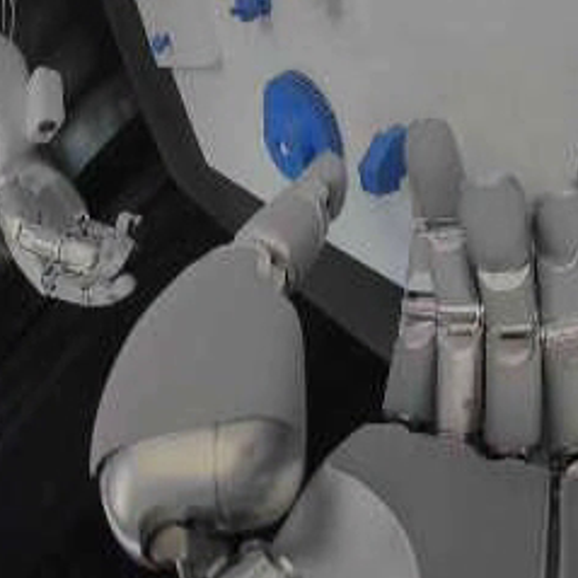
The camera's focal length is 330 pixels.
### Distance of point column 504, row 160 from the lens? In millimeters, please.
96 mm.

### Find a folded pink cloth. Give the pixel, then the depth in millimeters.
I'd need a view that shows the folded pink cloth, and this one doesn't.

